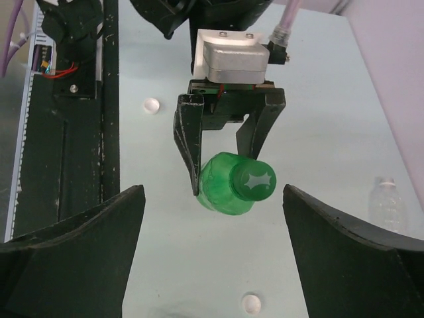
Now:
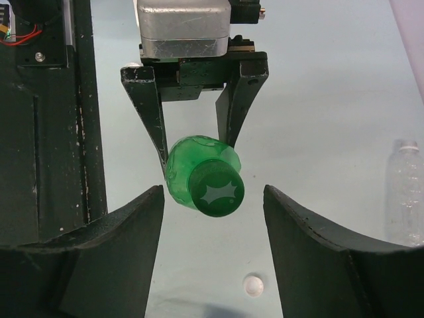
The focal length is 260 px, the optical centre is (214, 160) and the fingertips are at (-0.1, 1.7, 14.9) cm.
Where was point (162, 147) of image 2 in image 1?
[197, 163]
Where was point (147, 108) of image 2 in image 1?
[191, 128]
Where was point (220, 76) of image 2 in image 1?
[246, 107]
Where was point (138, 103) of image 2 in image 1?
[186, 123]
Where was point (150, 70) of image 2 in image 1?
[201, 97]
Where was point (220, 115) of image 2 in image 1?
[241, 141]
